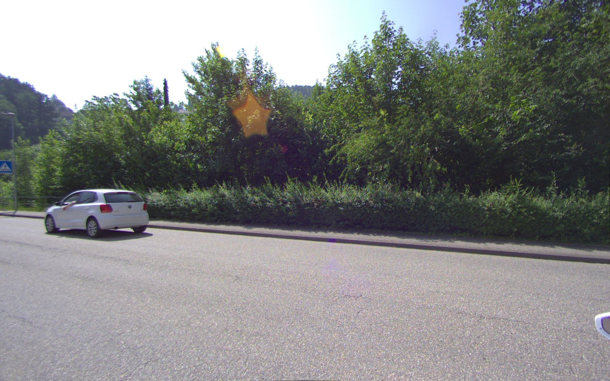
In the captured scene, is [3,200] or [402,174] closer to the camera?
[402,174]

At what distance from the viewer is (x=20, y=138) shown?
2416 centimetres

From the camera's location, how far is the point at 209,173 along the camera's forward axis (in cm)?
1603

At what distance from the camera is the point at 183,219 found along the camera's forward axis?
12.8 m

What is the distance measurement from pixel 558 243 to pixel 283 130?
9.85 metres

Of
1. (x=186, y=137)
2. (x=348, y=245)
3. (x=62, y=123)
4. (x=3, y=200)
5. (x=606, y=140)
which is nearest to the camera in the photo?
(x=348, y=245)

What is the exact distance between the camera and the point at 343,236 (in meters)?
8.72

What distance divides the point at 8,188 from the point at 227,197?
903 inches

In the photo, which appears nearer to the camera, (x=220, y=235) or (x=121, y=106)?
(x=220, y=235)

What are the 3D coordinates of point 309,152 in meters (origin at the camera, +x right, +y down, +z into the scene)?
(0.09, -1.66, 13.44)

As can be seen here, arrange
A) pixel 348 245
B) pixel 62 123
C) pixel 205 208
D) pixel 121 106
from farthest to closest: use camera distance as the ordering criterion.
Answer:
pixel 62 123
pixel 121 106
pixel 205 208
pixel 348 245

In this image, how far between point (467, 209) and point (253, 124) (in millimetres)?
9536

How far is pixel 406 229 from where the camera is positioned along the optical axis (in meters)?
9.45

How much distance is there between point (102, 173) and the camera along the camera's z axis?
18723 mm

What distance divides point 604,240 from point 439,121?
4.84 meters

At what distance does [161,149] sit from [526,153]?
15.3 m

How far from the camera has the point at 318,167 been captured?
1325 centimetres

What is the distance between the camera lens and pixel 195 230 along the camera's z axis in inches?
419

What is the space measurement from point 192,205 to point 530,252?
1149 centimetres

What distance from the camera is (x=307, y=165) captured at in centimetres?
1398

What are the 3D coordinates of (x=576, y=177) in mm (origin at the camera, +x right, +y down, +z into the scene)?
(7665, -429, 8894)

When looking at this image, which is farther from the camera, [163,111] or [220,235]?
[163,111]

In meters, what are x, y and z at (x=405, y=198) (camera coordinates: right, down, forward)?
(2.98, 0.16, 9.48)
